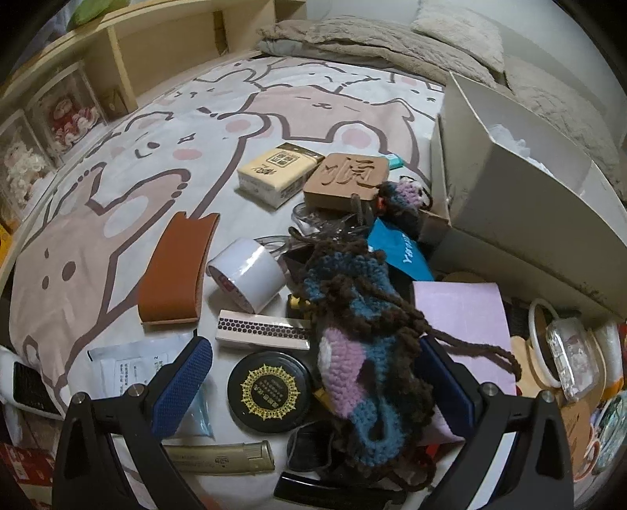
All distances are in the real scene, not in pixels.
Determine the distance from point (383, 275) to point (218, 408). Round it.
12 cm
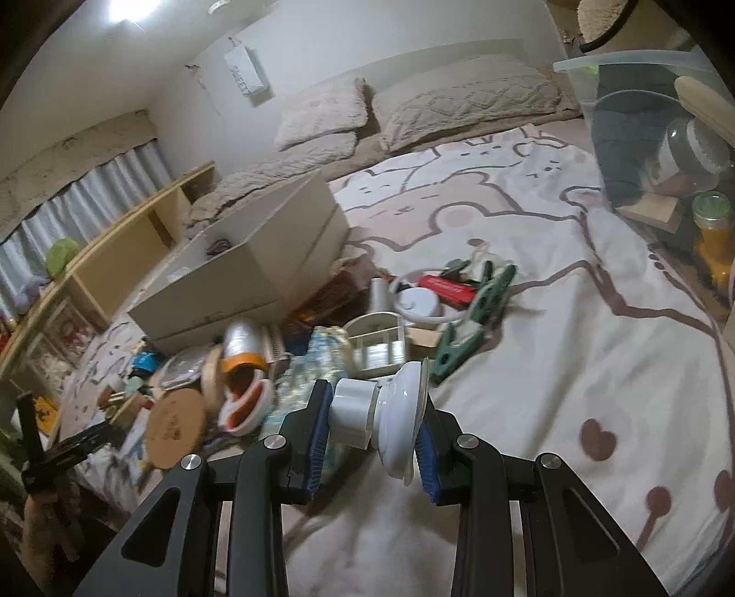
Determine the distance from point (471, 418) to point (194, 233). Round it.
133 cm
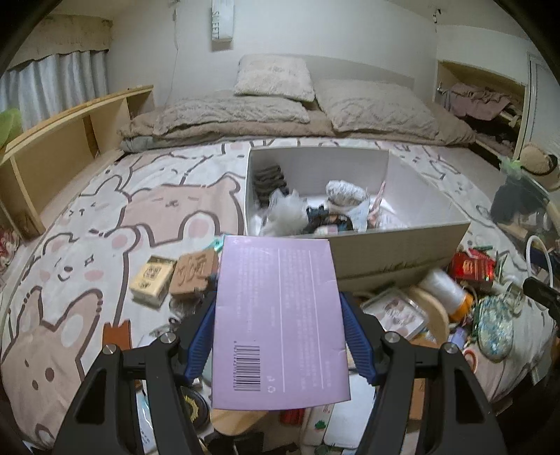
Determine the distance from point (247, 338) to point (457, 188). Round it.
79 cm
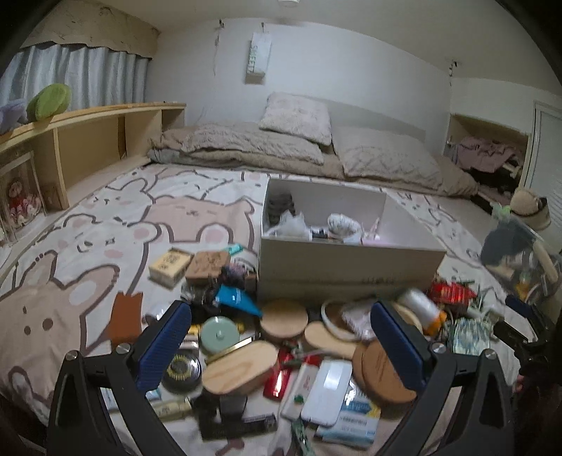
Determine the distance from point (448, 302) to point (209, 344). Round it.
38 cm
